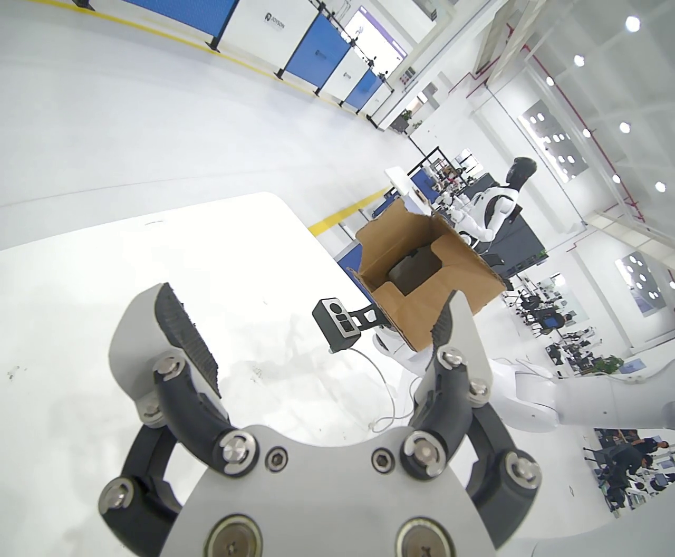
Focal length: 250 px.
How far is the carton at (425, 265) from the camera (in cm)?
19.4
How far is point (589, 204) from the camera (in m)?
5.00
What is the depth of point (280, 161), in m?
2.39
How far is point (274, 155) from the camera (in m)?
2.37
